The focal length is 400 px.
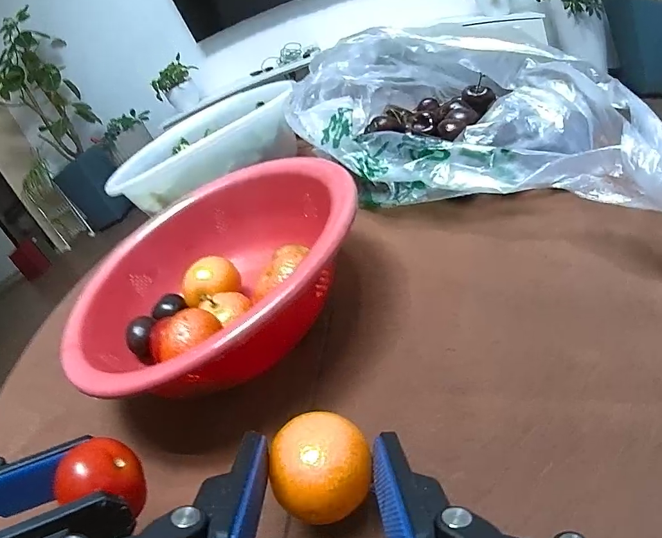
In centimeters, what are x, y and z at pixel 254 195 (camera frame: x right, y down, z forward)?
(-5.5, -5.5, 28.3)

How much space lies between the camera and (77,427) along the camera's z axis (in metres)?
0.223

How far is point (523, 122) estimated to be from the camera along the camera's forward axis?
0.733 feet

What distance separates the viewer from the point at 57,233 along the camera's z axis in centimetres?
248.5

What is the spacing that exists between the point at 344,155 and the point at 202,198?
0.367 feet

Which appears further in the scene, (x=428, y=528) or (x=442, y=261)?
(x=442, y=261)

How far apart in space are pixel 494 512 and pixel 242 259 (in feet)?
0.786

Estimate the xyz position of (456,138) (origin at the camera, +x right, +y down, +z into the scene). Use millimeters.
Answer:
(81, -88, 241)

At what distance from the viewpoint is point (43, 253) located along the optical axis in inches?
100.12

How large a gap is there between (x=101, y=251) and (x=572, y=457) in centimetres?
244.8

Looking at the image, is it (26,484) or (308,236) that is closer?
(26,484)

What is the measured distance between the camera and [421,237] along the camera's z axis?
244 millimetres

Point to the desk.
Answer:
(574, 380)

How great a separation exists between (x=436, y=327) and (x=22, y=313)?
2.819 meters

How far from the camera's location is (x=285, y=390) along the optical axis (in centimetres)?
18.6

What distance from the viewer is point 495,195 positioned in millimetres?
255

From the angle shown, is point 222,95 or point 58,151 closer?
point 222,95

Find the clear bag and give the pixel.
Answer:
(574, 110)

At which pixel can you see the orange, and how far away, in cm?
(321,466), 10.1 cm

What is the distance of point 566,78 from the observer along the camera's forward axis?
8.46 inches
